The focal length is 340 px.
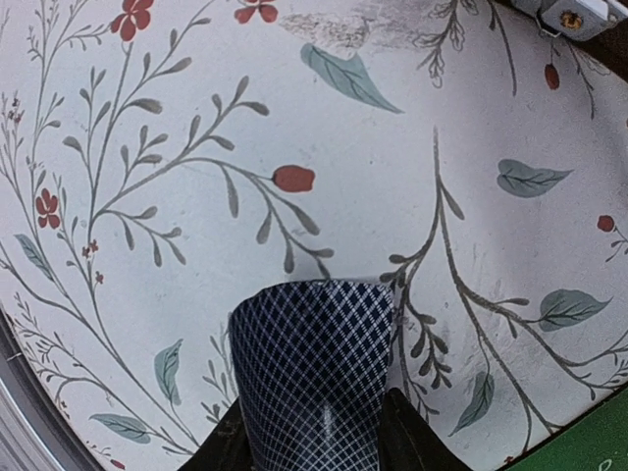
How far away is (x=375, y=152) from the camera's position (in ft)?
0.278

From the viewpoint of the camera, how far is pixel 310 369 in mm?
74

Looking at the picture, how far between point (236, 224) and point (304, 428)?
0.057m

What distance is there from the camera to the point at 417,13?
0.255ft

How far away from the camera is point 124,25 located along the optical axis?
86 millimetres

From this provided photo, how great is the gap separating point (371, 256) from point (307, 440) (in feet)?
0.167

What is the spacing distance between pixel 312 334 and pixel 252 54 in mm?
76

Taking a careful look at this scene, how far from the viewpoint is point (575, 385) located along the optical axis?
0.287 feet

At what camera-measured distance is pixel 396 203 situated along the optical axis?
8.6 cm

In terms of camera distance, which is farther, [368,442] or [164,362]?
[164,362]

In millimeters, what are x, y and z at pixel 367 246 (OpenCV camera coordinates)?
(14, 4, 88)

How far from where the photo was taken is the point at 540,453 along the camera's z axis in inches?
3.53

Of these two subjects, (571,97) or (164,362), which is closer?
(571,97)

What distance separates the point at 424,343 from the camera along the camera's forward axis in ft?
0.297

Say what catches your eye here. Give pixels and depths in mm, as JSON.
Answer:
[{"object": "single card", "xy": [314, 378], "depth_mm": 74}]

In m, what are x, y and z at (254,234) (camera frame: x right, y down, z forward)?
(-0.017, 0.000, 0.091)

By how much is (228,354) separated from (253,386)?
0.076 feet
